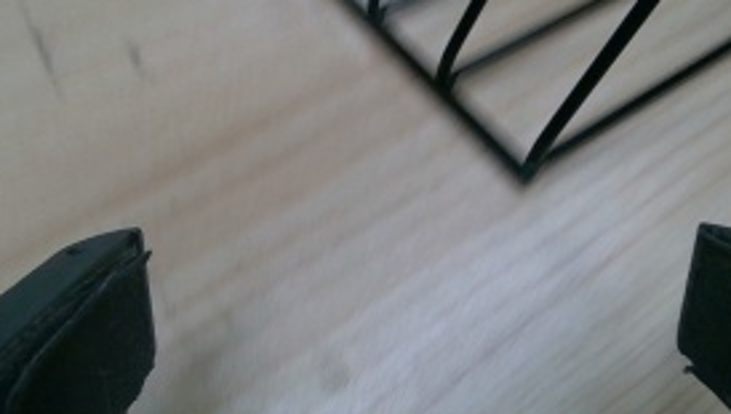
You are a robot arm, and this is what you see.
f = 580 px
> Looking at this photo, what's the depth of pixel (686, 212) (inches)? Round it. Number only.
5
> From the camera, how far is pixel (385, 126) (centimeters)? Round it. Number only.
14
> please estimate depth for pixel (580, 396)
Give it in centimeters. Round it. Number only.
11
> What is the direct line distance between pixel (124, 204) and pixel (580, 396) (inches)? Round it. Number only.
4
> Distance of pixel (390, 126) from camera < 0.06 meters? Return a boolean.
False
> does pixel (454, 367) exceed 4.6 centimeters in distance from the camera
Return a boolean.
True
